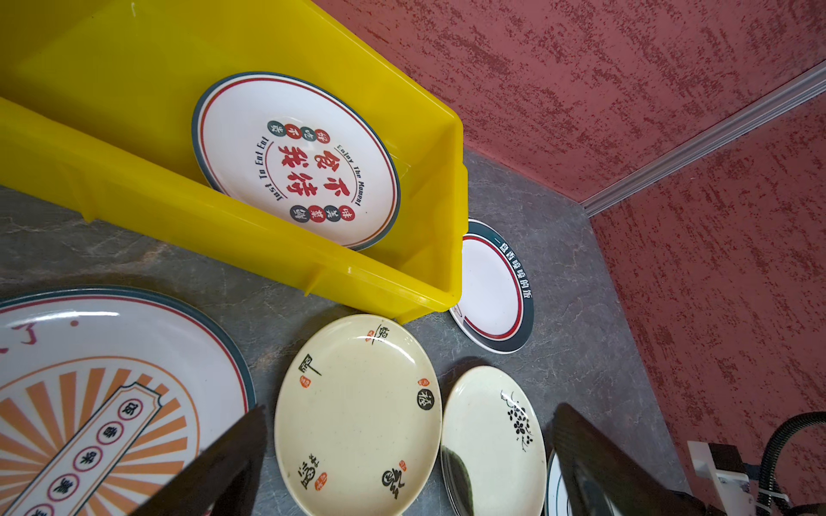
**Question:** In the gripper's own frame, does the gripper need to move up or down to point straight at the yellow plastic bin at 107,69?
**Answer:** up

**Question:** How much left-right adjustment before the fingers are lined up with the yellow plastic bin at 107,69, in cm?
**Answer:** left by 25.4 cm

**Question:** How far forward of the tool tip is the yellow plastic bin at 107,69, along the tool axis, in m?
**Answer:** 0.229 m

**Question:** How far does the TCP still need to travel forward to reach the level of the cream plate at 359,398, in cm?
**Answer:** 11.8 cm

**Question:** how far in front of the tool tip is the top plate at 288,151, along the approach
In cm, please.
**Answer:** 25.0 cm

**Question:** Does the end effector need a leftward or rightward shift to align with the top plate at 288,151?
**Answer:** left

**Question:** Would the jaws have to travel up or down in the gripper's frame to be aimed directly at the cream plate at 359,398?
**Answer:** down

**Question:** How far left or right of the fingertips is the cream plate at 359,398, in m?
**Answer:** left by 0.043 m

